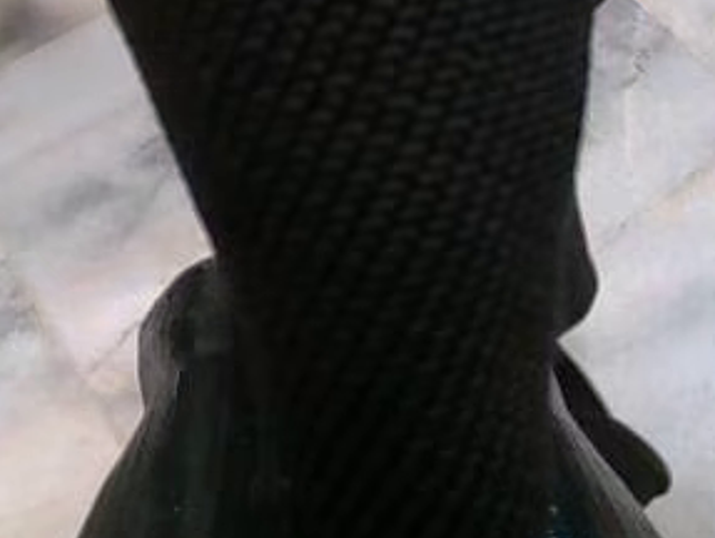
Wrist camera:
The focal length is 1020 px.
depth at the spot at pixel (x=619, y=200): 0.857 m.
the spot at pixel (x=666, y=48) camera depth: 0.904 m.
Euclidean distance the spot at pixel (x=619, y=200) to the spot at pixel (x=663, y=11): 0.190 m.
